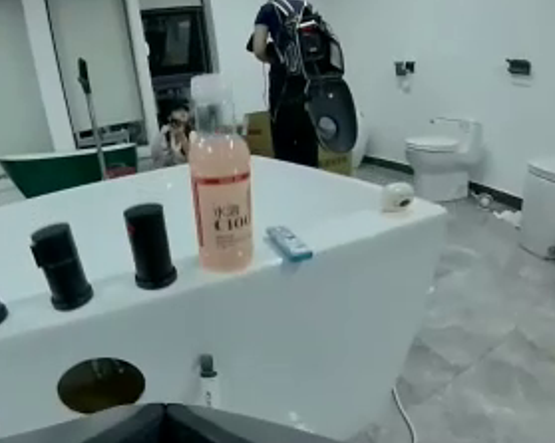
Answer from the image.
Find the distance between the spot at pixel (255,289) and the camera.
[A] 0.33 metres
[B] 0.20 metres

[A] 0.33 metres

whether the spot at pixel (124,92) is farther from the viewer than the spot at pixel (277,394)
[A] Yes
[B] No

[A] Yes

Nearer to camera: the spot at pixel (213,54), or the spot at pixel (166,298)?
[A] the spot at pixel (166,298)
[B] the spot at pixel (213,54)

[A] the spot at pixel (166,298)

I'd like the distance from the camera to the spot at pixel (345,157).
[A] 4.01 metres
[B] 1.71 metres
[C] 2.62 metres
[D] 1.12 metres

[C] 2.62 metres

